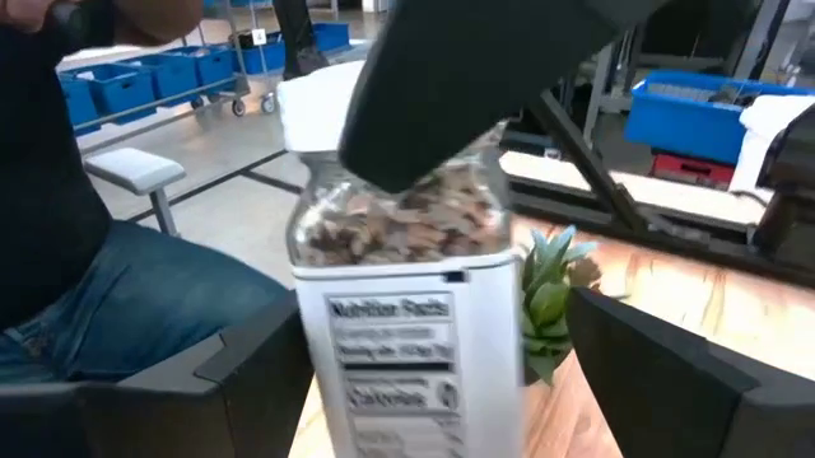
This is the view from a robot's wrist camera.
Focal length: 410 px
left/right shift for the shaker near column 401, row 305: 12 mm to the left
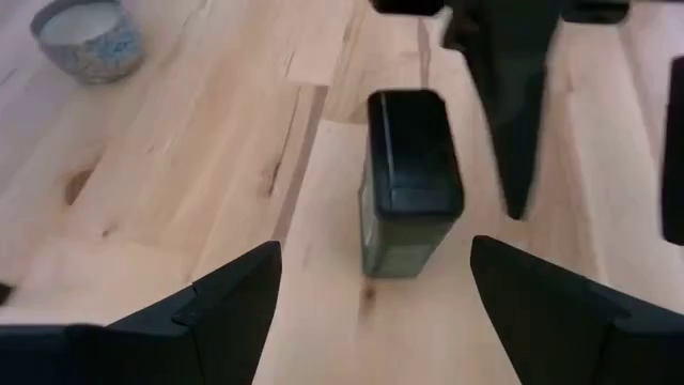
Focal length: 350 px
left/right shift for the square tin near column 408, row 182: 12 mm to the right
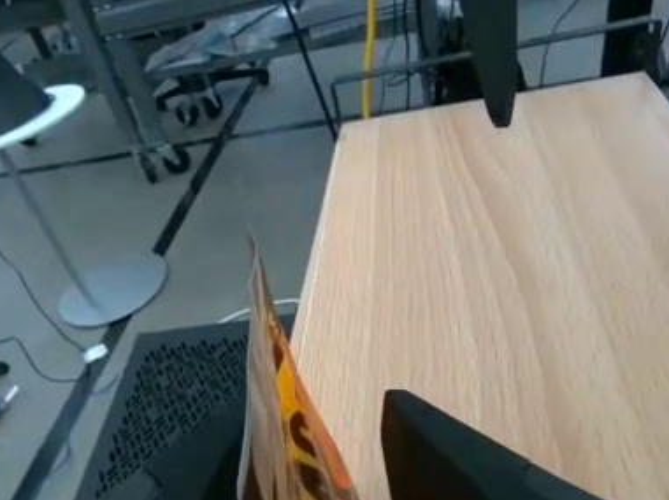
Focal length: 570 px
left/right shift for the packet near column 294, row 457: 6 mm to the left
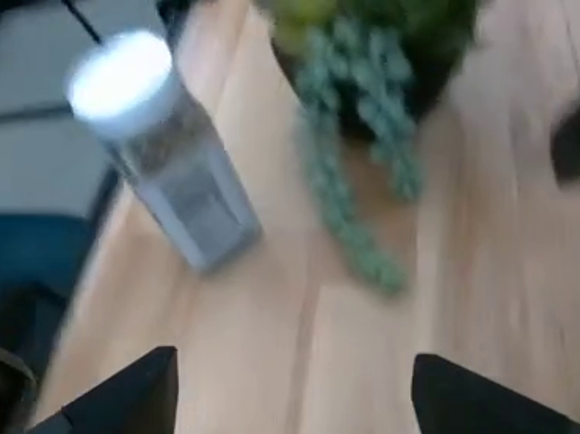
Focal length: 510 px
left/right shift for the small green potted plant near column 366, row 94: 40 mm to the right
